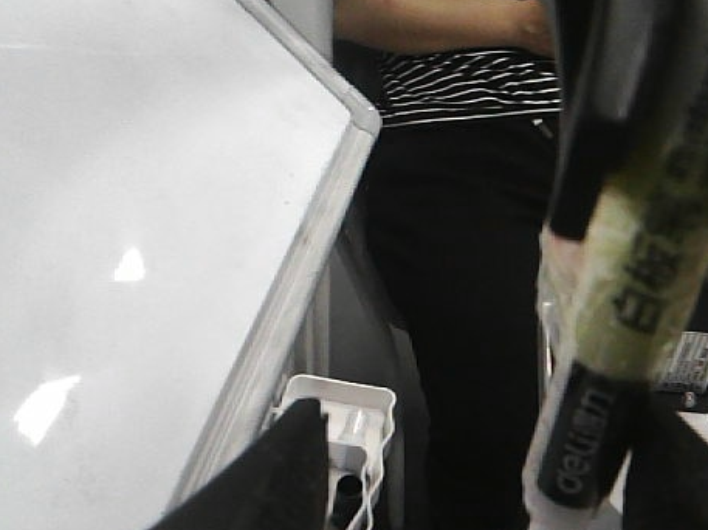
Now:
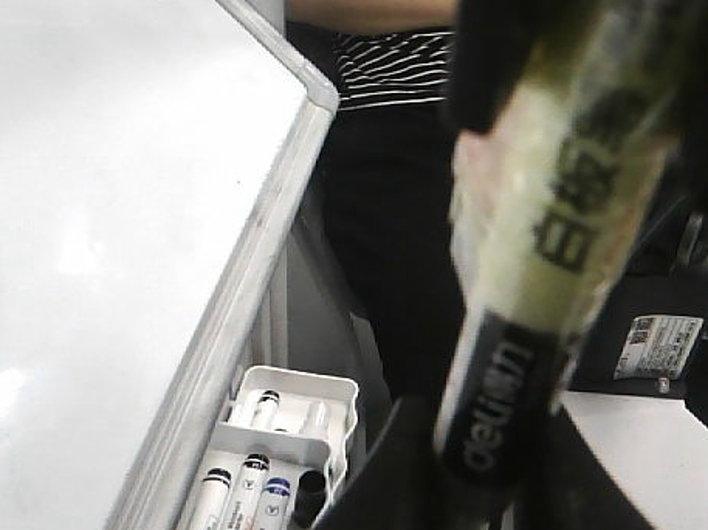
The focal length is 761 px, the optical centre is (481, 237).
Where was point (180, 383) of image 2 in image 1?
[230, 390]
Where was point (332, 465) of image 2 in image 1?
[369, 471]
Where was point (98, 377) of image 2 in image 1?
[157, 383]
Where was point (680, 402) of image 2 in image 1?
[706, 415]
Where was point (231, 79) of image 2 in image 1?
[280, 106]
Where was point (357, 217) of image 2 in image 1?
[397, 230]
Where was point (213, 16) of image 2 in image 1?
[264, 46]
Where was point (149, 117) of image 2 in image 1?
[206, 143]
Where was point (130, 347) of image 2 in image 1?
[186, 357]
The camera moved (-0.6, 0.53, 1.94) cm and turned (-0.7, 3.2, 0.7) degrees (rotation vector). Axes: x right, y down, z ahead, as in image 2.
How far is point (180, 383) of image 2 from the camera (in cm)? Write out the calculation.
In image 1: (230, 390)
Lens distortion: small
With the camera's turn undone = (230, 390) rotated by (0.7, -3.2, -0.7) degrees = (185, 387)
Parallax in x = 185 − 180 = 5 px, too small to triangulate
Depth by eye ≈ 27.3 cm
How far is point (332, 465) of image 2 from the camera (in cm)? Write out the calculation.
In image 1: (369, 471)
Lens distortion: small
With the camera's turn undone = (369, 471) rotated by (0.7, -3.2, -0.7) degrees = (329, 465)
Parallax in x = 329 − 332 = -3 px, too small to triangulate
Depth by eye ≈ 47.8 cm
